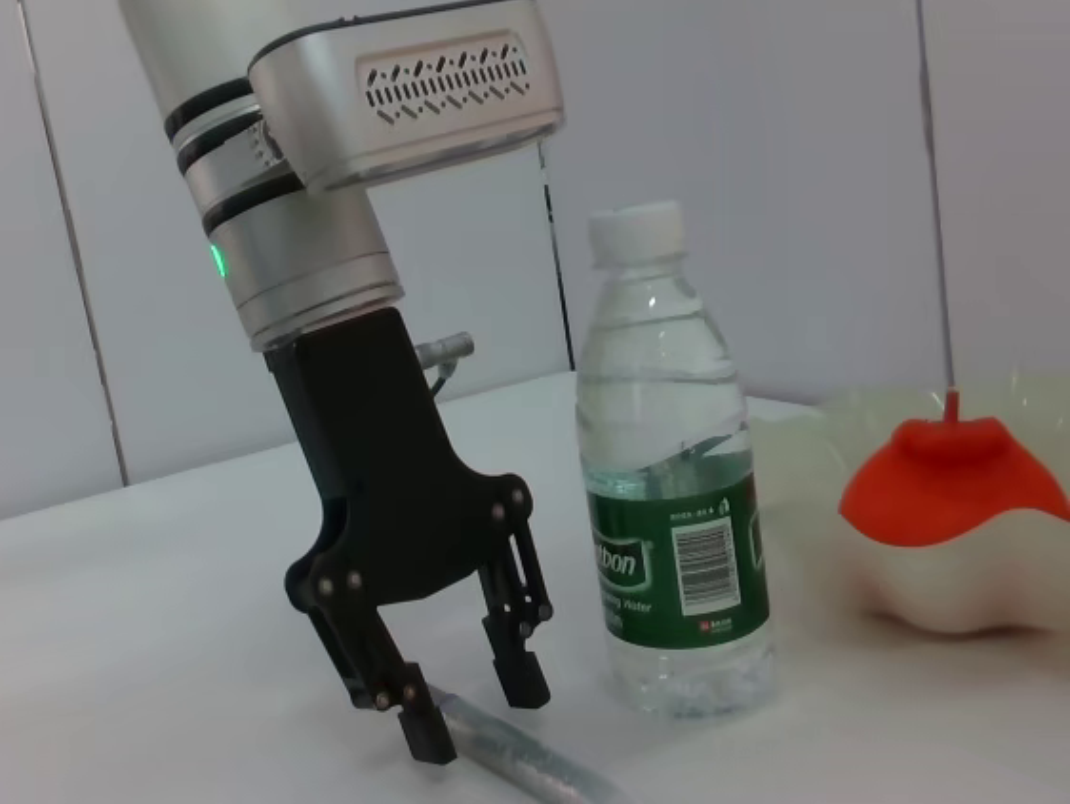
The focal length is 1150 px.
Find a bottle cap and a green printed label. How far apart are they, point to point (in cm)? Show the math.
Bottle cap: at (644, 233), depth ≈ 38.2 cm
Green printed label: at (678, 561), depth ≈ 38.6 cm
Difference in the image plane ≈ 11.0 cm
Depth difference = 38.6 - 38.2 = 0.4 cm
Straight-line distance = √(difference in the image plane² + depth difference²) = √(11.0² + 0.4²) = 11.0 cm
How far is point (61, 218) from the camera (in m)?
0.840
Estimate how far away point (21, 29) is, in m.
0.816
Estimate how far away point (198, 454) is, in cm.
90.6
